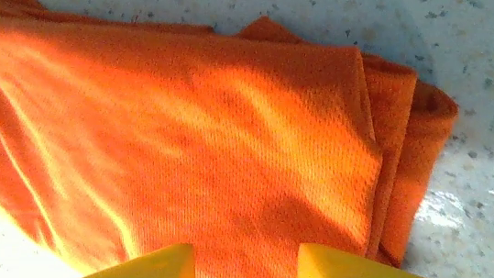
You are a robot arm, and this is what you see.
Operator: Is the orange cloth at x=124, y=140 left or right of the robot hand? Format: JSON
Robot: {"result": "left"}
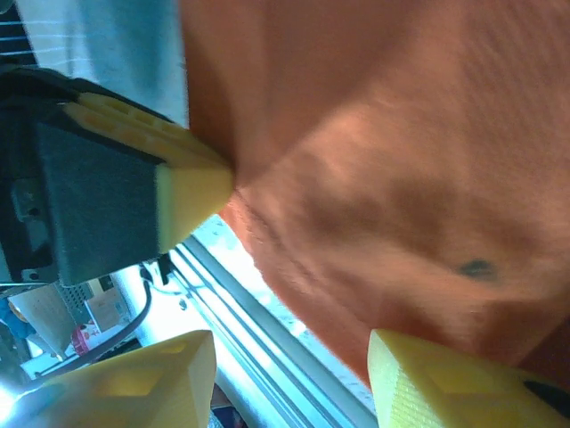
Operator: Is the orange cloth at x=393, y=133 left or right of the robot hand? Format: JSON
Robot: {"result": "right"}
